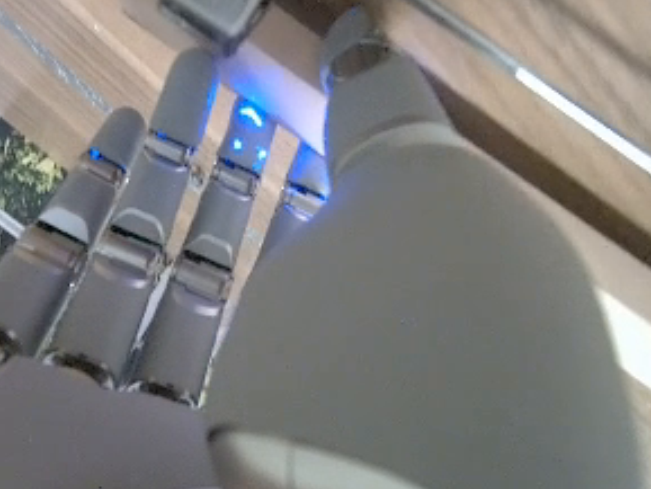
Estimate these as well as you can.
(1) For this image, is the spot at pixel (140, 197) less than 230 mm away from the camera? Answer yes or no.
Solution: Yes
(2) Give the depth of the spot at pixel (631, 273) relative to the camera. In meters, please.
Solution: 0.151 m
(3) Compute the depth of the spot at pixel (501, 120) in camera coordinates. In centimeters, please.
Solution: 14.4 cm
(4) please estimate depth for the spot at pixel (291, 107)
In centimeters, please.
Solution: 13.6 cm
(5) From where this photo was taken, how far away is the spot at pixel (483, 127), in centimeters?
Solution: 15.0 cm
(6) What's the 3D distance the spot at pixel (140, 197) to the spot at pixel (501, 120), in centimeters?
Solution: 9.5 cm
